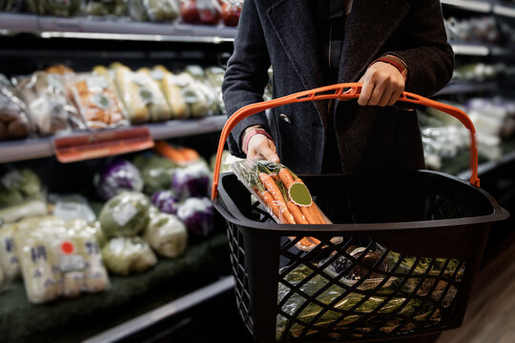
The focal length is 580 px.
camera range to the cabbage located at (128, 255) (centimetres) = 157.3
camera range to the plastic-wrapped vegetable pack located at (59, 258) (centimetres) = 146.6
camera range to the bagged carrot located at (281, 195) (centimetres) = 85.5
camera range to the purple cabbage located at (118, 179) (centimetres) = 185.9
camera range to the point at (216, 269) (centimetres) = 175.3
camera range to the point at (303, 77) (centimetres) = 102.2
